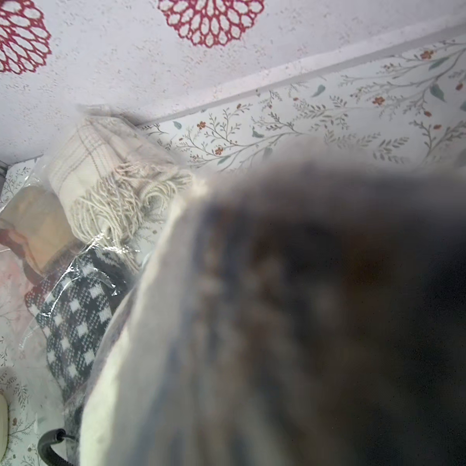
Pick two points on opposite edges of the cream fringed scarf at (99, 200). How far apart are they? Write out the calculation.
True span ≈ 22.4 cm
Edge pixels: (77, 237), (140, 134)
Span in the image = √((140 − 77)² + (237 − 134)²) = 121 px
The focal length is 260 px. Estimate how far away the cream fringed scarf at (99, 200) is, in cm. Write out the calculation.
Depth = focal length × true span ÷ span in the image = 260 × 22.4 ÷ 121 = 48.1 cm
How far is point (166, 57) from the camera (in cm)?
48.3
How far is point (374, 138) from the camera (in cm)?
38.7
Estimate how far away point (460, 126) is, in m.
0.350
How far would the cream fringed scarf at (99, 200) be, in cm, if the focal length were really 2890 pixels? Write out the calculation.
Depth = focal length × true span ÷ span in the image = 2890 × 22.4 ÷ 121 = 535.0 cm
